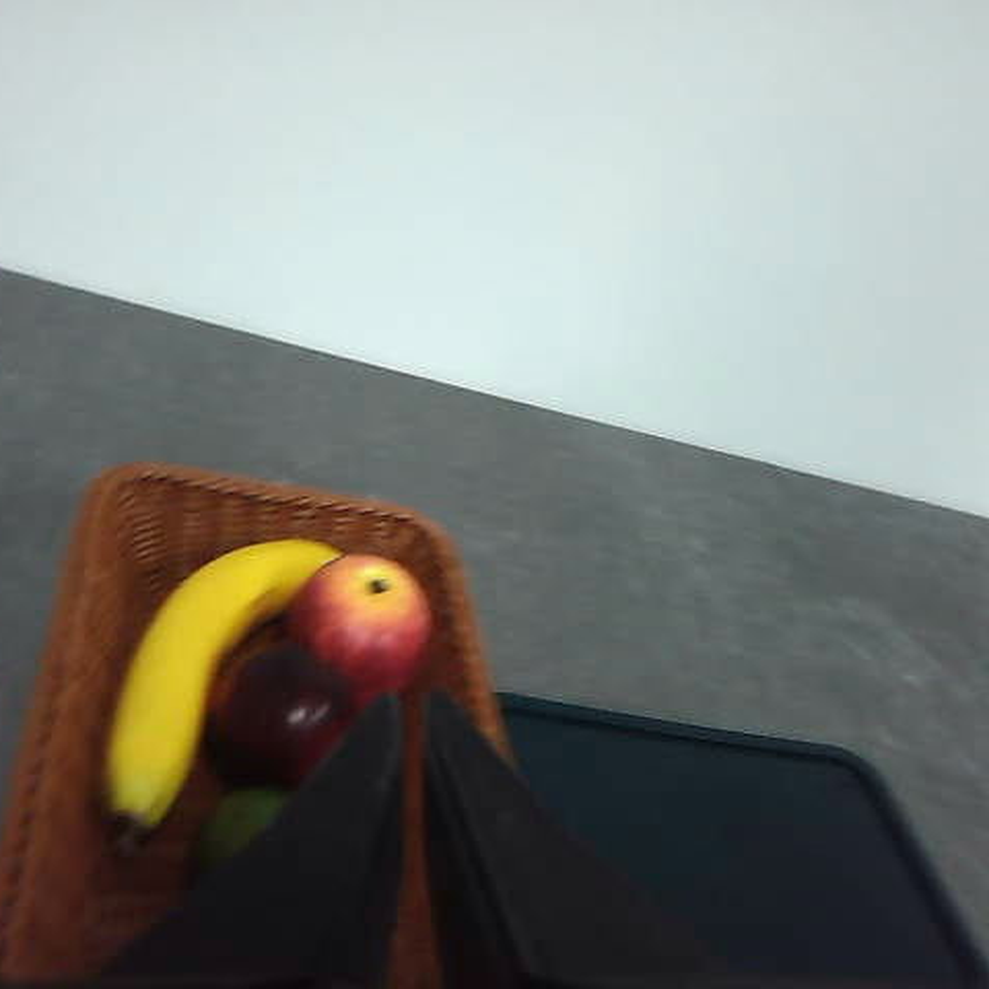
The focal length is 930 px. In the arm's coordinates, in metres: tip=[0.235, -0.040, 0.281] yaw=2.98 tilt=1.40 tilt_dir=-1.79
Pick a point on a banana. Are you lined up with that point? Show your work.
Banana: at (192, 652)
Going straight down, the gripper lands: below the image
Gap right in the image ≈ -0.037 m
Gap up in the image ≈ 0.228 m
Image right, in the arm's axes = (cos(yaw), sin(yaw)) = (cos(2.98), sin(2.98)) = (-0.987, 0.161)
Image up, in the arm's axes = (-sin(yaw), cos(yaw)) = (-0.161, -0.987)
Move = gap right * image right + gap up * image up = -0.037 * (-0.987, 0.161) + 0.228 * (-0.161, -0.987) = (0.000, -0.231) m
New position = tip + move = (0.235, -0.040) + (0.000, -0.231) = (0.235, -0.271) m
Distance to move = sqrt(0.000^2 + (-0.231)^2) = 0.231 m
Lined up (within 0.02 m)? 0.231 >= 0.02, so no
